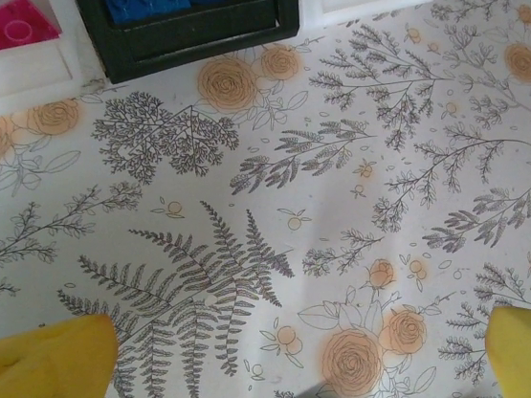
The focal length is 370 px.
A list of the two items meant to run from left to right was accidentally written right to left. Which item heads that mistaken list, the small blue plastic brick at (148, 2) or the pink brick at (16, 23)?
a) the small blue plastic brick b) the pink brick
a) the small blue plastic brick
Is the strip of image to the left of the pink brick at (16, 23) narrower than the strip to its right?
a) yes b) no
a) yes
